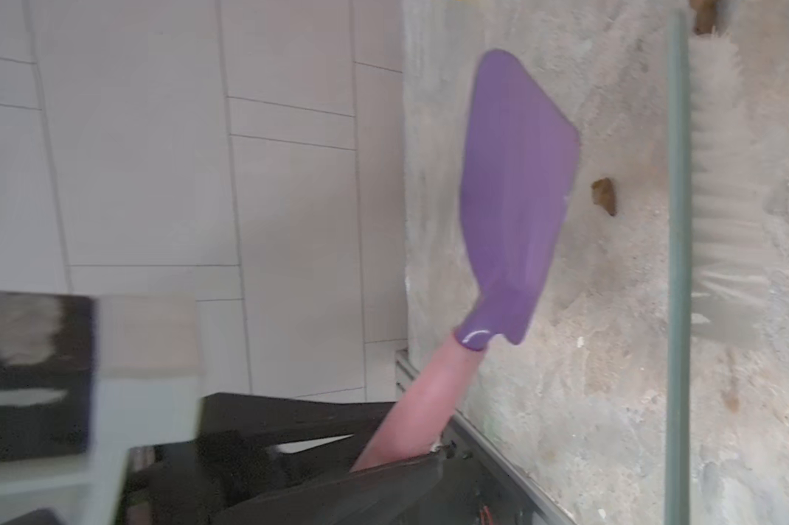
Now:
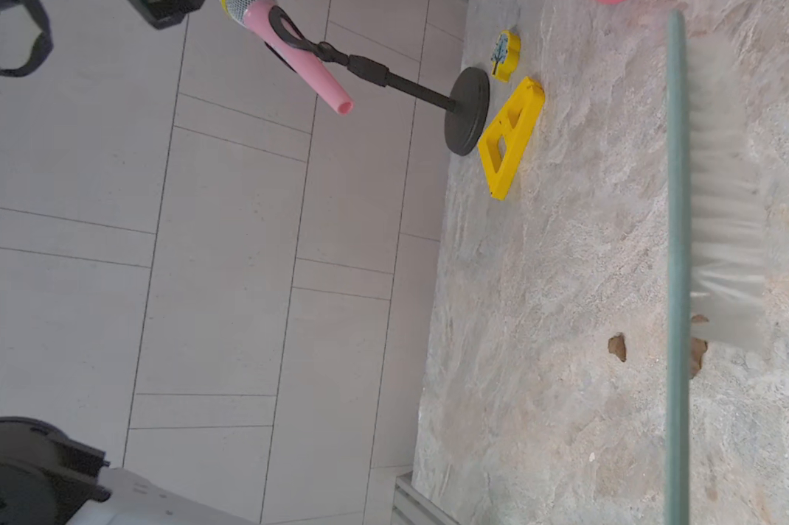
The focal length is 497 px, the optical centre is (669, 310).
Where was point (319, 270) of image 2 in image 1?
[260, 113]
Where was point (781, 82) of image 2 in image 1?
out of view
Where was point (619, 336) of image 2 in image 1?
[605, 180]
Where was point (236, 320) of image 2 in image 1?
[169, 177]
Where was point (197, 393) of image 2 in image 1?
[144, 263]
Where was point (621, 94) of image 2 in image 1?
out of view
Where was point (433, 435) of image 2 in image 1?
[423, 307]
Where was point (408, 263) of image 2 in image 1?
[371, 103]
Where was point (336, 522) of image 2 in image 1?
[336, 397]
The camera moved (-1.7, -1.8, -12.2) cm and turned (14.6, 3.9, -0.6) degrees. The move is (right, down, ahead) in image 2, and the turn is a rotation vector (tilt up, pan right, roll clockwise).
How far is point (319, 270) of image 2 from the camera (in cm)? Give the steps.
Same point in image 1: (260, 113)
Lens distortion: small, but non-square pixels can throw off triangulation
Estimated depth ~ 69.1 cm
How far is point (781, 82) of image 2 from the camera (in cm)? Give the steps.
Same point in image 1: out of view, so can't triangulate
Estimated depth ~ 34.7 cm
